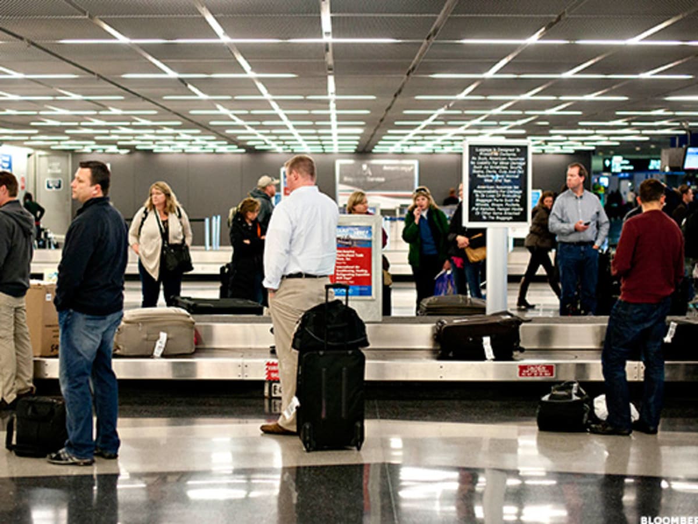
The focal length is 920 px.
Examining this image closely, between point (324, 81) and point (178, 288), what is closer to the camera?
point (178, 288)

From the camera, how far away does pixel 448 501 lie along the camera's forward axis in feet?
13.8

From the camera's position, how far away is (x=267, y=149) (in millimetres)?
31984

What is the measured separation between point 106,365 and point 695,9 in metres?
6.86

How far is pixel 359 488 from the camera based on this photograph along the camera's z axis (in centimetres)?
441

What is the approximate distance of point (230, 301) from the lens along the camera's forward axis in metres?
8.71

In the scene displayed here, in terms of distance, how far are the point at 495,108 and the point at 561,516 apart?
14.9 meters

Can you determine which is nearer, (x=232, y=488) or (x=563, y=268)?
(x=232, y=488)

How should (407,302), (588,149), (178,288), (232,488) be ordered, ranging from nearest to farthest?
(232,488) < (178,288) < (407,302) < (588,149)

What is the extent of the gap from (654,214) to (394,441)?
6.86ft

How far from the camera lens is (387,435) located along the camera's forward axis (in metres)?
5.67

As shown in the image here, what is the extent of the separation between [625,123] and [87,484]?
750 inches

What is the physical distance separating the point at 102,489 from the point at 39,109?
1559cm

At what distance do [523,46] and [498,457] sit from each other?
23.6 ft

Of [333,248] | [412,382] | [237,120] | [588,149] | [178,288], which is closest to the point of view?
[333,248]

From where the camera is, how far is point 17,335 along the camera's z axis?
641 centimetres

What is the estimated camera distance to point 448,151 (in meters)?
31.9

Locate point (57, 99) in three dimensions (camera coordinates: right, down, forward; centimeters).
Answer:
(-539, -300, 1698)

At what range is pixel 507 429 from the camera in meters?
5.90

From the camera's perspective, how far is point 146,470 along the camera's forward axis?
480cm

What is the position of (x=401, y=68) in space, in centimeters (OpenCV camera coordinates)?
(74, -272, 1295)

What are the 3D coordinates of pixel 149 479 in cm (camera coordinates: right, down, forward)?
(-100, 109, 460)

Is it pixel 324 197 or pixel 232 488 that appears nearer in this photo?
pixel 232 488
